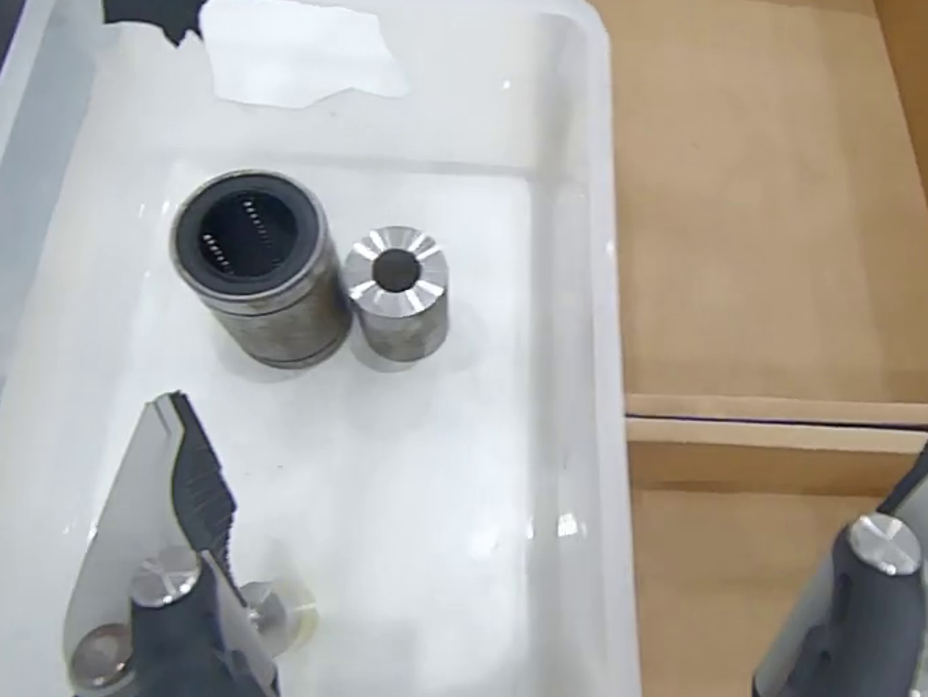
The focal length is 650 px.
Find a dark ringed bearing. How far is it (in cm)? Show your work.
Position in the image: (257, 286)
Opposite edges: (212, 315), (327, 222)
Apparent size = sqrt((327 - 212)^2 + (315 - 222)^2) = 148 px
True size ≈ 4.9 cm
Distance = focal length * true size / apparent size = 650 * 4.9 / 148 = 21.5 cm
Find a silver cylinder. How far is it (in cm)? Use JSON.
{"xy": [398, 297], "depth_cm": 24.1}
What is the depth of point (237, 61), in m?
0.257
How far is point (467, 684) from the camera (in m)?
0.246
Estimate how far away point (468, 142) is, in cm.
30.5
